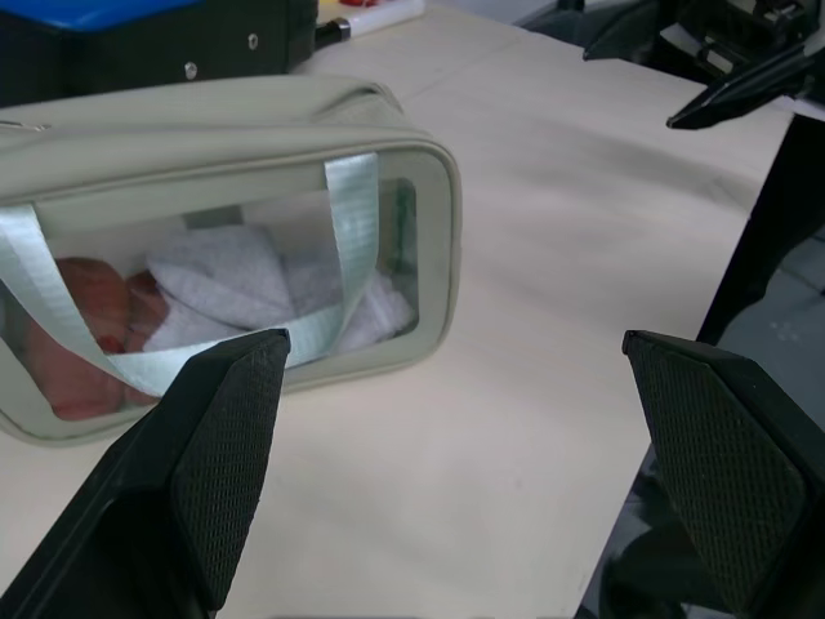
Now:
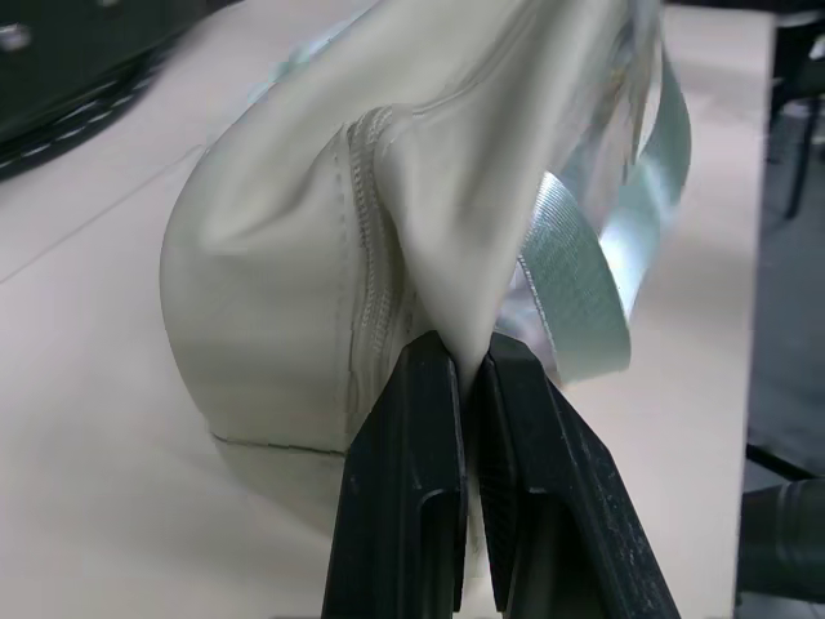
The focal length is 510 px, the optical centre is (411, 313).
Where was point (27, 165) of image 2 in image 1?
hidden
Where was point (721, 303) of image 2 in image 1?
hidden
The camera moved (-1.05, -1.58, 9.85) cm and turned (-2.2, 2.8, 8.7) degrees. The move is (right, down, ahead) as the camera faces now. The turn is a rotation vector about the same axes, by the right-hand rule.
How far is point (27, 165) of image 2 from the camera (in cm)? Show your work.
In image 1: hidden, so can't triangulate
Depth ≈ 34.2 cm
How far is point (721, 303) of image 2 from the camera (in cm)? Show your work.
In image 1: hidden, so can't triangulate
Depth ≈ 26.6 cm
